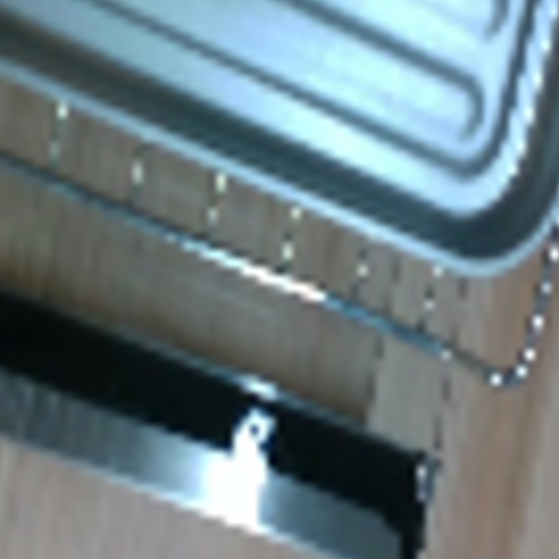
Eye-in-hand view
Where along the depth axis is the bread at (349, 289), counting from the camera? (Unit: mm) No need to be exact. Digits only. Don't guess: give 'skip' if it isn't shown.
skip
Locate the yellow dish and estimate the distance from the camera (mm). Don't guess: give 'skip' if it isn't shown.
skip
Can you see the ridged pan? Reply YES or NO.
YES
